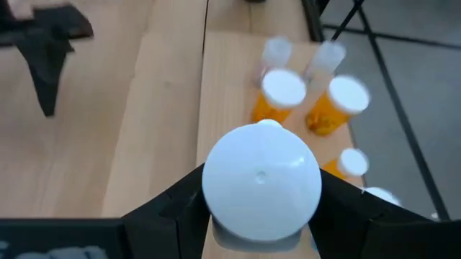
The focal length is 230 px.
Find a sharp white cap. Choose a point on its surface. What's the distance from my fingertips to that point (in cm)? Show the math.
Where the fingertips would meet: pixel (254, 170), depth ≈ 10.9 cm
Sharp white cap: pixel (262, 191), depth ≈ 7.3 cm
Forward = object depth - fingertip depth = 7.3 - 10.9 = -3.6 cm
Right of the fingertips ≈ -0.1 cm
Down from the fingertips ≈ 0.0 cm
Distance = sqrt(forward^2 + right^2 + down^2) = sqrt((-3.6)^2 + (-0.1)^2 + 0.0^2) = 3.6 cm
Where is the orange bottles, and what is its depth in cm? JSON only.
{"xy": [316, 104], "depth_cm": 27.5}
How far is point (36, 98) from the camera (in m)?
0.300
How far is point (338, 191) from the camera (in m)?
0.074
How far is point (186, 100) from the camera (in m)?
0.338
